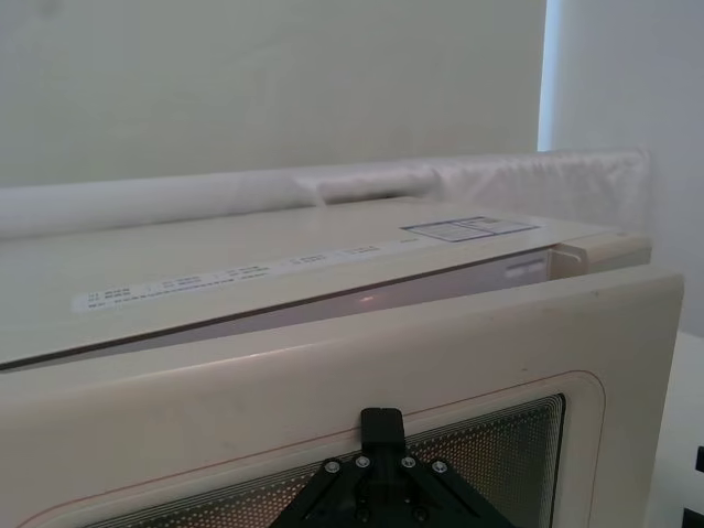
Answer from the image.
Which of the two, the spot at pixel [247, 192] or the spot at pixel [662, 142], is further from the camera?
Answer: The spot at pixel [662, 142]
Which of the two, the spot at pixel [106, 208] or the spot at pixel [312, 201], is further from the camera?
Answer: The spot at pixel [312, 201]
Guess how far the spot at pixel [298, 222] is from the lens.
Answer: 40.6 cm
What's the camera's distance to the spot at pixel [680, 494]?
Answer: 40.0 cm
